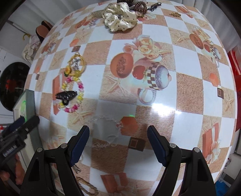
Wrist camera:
Out of the black hair clip at (66,95) and the desk at (158,105), which one is the farther away?
It would be the black hair clip.
is the yellow-ringed charm at (76,64) nearer to camera compared to the spot at pixel (146,123)
Reply YES or NO.
NO.
What's the camera's distance to the spot at pixel (157,118)? (Unit: centimetres)
Around 13 cm.
